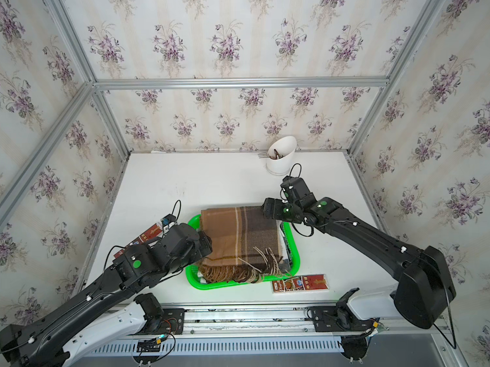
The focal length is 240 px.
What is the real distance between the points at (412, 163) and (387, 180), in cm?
15.0
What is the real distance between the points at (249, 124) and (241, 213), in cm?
48.6
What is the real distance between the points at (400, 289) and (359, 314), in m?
0.240
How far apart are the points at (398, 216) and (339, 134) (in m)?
0.465
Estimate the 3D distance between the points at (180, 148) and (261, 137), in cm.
42.5
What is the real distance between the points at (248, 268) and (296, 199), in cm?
27.7
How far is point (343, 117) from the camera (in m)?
1.133
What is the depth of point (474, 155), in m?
0.671
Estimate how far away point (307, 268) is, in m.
0.862
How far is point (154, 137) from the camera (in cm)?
120.2
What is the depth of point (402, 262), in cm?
43.6
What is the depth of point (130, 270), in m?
0.465
